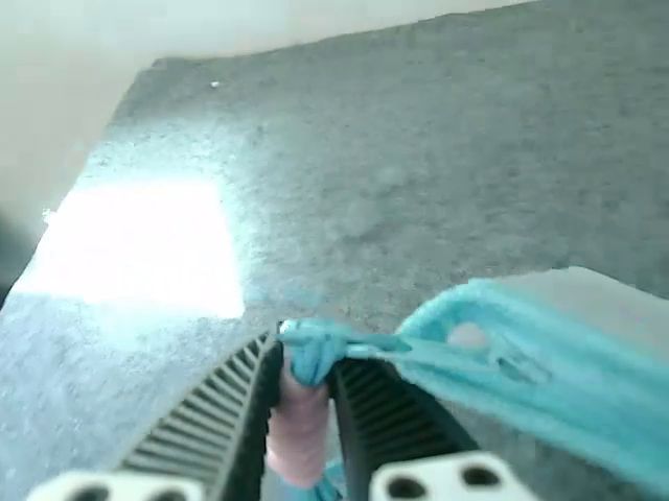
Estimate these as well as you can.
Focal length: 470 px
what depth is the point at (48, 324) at The depth of the point at (48, 324) is 36.2 centimeters.
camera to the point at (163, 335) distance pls In camera coordinates, the point at (163, 335) has a depth of 32.3 centimeters.
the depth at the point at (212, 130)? In camera coordinates, the point at (212, 130) has a depth of 41.8 centimeters.
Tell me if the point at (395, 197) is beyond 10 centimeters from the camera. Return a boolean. True
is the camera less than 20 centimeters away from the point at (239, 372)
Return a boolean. True
